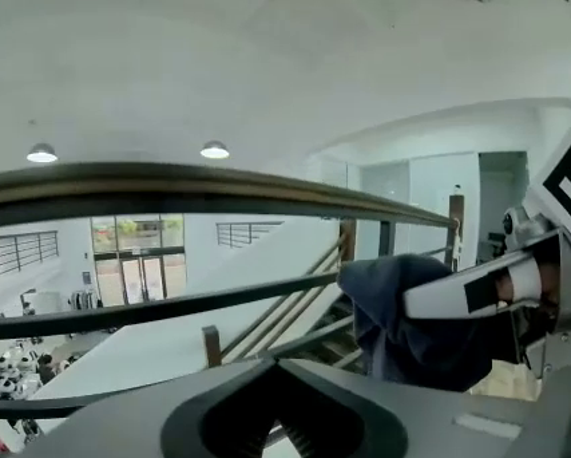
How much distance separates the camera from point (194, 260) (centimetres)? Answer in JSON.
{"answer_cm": 739.1}

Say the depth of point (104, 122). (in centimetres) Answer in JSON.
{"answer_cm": 328.9}

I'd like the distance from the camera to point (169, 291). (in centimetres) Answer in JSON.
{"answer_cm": 685.2}

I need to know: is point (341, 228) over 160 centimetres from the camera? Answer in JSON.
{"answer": true}

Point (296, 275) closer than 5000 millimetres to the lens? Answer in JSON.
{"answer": true}

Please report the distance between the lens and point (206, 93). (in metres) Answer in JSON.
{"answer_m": 3.380}

